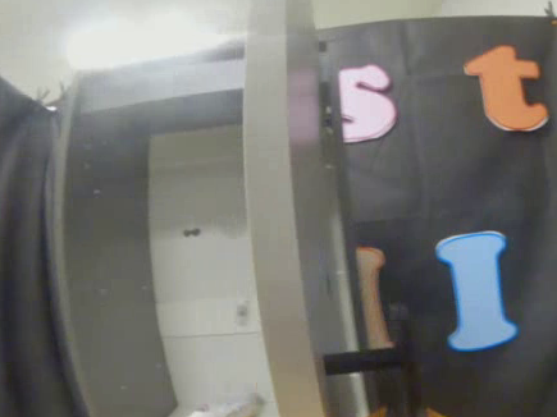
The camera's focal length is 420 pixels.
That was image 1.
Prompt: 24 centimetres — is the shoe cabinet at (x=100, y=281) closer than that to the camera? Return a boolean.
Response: False

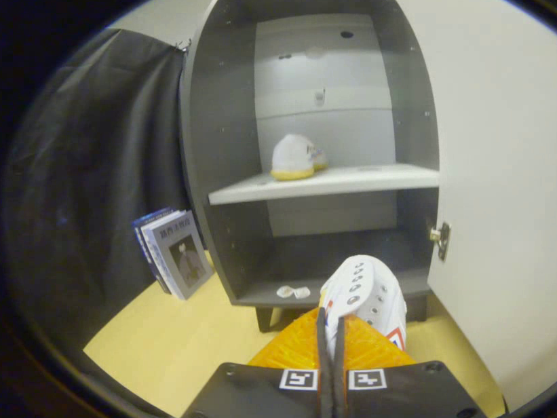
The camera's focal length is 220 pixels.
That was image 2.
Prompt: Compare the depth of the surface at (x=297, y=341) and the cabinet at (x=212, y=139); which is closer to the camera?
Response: The surface at (x=297, y=341)

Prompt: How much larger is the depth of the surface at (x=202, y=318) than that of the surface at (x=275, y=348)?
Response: 37.6 centimetres

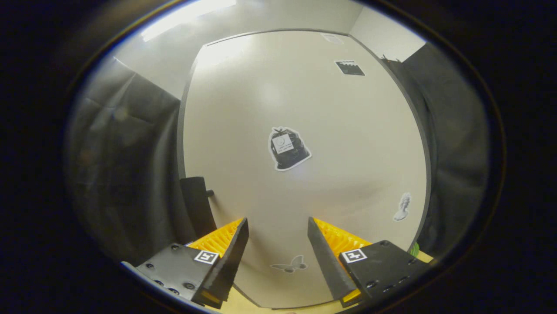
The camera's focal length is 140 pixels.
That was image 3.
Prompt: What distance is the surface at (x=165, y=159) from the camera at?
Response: 50.7 centimetres

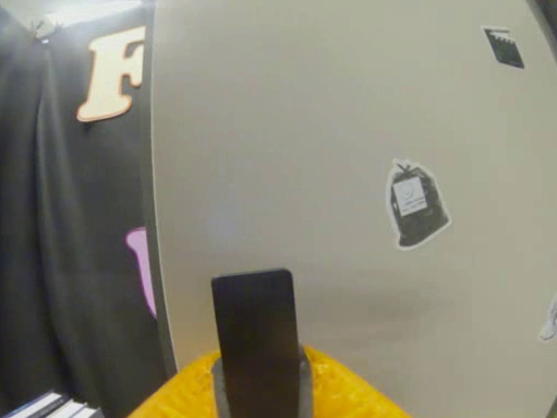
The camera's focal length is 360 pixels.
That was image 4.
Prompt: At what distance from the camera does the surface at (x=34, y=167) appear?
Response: 72.9 centimetres

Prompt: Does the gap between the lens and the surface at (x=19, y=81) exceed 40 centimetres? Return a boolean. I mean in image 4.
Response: True

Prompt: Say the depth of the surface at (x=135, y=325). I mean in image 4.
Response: 63.6 centimetres

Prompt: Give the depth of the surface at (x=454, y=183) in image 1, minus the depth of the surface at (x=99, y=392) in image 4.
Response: 25.6 centimetres

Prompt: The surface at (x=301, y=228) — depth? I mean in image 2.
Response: 58.0 centimetres

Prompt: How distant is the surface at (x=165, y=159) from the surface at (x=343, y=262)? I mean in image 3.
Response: 74.7 centimetres

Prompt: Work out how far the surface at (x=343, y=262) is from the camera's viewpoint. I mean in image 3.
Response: 6.2 centimetres

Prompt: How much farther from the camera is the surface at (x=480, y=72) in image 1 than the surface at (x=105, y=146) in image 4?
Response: 20.7 centimetres

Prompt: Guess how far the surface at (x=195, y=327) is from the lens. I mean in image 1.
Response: 74.1 centimetres

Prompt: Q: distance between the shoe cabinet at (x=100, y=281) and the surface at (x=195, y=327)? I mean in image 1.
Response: 24.7 centimetres

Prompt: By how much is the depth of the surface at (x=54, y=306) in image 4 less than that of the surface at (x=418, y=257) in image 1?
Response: 22.3 centimetres

